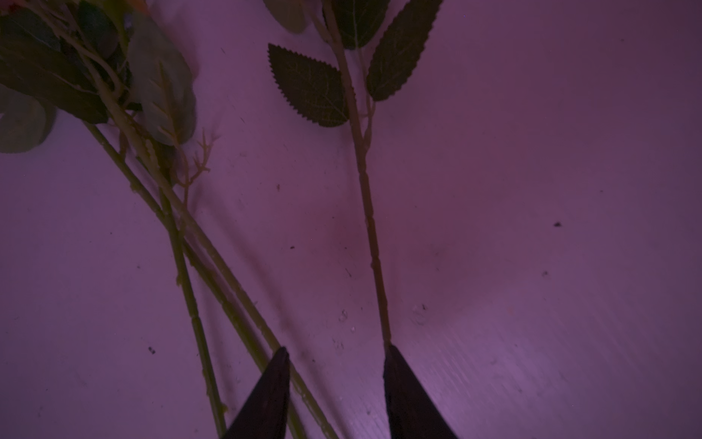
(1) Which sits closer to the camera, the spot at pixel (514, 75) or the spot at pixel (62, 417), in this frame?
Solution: the spot at pixel (514, 75)
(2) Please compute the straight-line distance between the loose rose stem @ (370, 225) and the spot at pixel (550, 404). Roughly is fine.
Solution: Roughly 11 centimetres in a straight line.
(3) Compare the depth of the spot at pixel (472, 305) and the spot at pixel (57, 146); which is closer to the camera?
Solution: the spot at pixel (472, 305)
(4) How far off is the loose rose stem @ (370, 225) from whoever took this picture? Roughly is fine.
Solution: Approximately 13 centimetres.
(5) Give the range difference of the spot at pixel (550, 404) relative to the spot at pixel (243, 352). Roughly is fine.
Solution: Looks like -2 centimetres.
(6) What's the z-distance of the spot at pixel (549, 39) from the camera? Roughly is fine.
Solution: Looks like 12 centimetres.
